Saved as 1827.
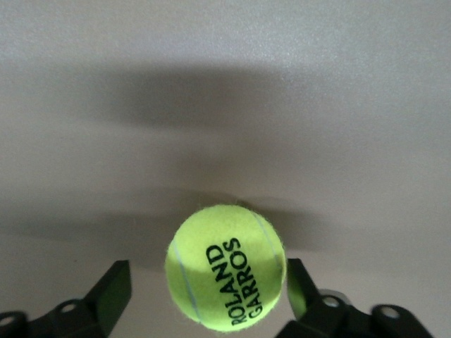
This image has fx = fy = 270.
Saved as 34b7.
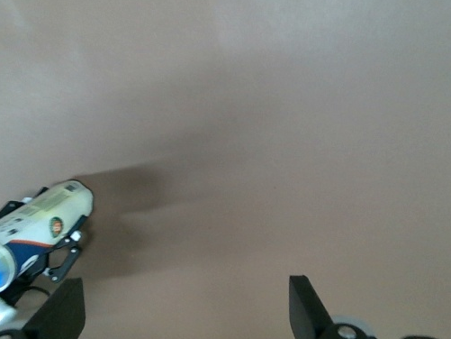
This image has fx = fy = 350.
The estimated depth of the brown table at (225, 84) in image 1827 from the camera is 16 cm.
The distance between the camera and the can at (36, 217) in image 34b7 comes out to 45 cm.
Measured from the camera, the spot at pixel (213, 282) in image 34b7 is 62 cm away.
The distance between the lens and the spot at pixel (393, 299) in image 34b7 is 60 cm.
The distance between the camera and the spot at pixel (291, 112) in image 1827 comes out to 16 cm.
